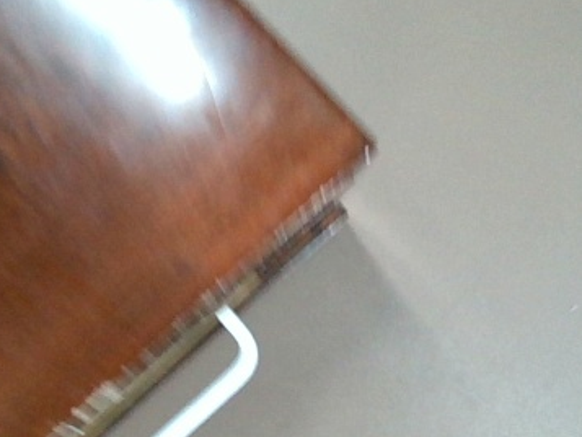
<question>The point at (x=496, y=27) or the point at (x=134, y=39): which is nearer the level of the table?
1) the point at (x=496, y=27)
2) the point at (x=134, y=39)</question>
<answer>1) the point at (x=496, y=27)</answer>
